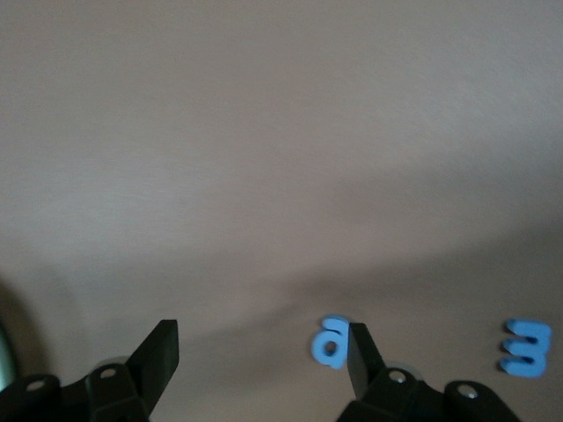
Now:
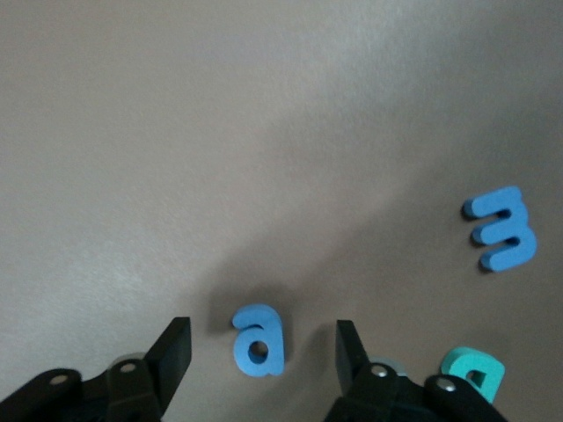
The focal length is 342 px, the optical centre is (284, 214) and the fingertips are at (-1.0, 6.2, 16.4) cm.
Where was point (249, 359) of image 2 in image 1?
[322, 352]
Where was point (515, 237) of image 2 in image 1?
[531, 358]
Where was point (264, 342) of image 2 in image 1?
[335, 343]
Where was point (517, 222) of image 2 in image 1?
[538, 350]
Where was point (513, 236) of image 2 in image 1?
[530, 357]
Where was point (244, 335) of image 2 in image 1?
[323, 335]
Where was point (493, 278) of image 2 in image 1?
[503, 376]
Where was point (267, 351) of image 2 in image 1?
[335, 350]
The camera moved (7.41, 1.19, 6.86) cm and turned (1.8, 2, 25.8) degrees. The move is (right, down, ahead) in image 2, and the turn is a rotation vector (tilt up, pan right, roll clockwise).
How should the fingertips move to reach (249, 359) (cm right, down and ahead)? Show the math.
In image 1: (322, 352)
Lens distortion: small
With the camera's turn undone = (322, 352) rotated by (-1.8, -2, -25.8) degrees = (370, 335)
Disparity in x = 370 − 249 = 121 px
Pixels from centre = 370 − 284 = 86 px
Depth = (focal length × move right − pixels from centre × move ahead) ÷ disparity = (342 × 7.41 − 86 × 6.86) ÷ 121 = (2534.22 − 589.96) ÷ 121 = 1944.26 ÷ 121 = 16.1 cm
Right of the camera = (x − centre x) × depth ÷ focal length = (249 − 284) × 16.1 ÷ 342 = -1.6 cm
Down from the camera = (y − centre y) × depth ÷ focal length = (359 − 214) × 16.1 ÷ 342 = 6.8 cm
Offset = (right, down, depth) − fingertips = (-1.6, 6.8, 16.1) − (-1.0, 6.2, 16.4) = (-0.6, 0.6, -0.3) cm
Would closing now pinch that exact spot? yes
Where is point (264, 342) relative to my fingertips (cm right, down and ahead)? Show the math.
In image 1: (335, 343)
Lens distortion: small
With the camera's turn undone = (335, 343) rotated by (-1.8, -2, -25.8) degrees = (377, 321)
Disparity in x = 377 − 264 = 113 px
Pixels from centre = 377 − 284 = 93 px
Depth = (focal length × move right − pixels from centre × move ahead) ÷ disparity = (342 × 7.41 − 93 × 6.86) ÷ 113 = (2534.22 − 637.98) ÷ 113 = 1896.24 ÷ 113 = 16.8 cm
Right of the camera = (x − centre x) × depth ÷ focal length = (264 − 284) × 16.8 ÷ 342 = -1.0 cm
Down from the camera = (y − centre y) × depth ÷ focal length = (342 − 214) × 16.8 ÷ 342 = 6.3 cm
Offset = (right, down, depth) − fingertips = (-1.0, 6.3, 16.8) − (-1.0, 6.2, 16.4) = (0.0, 0.1, 0.4) cm
Would closing now pinch that exact spot? yes
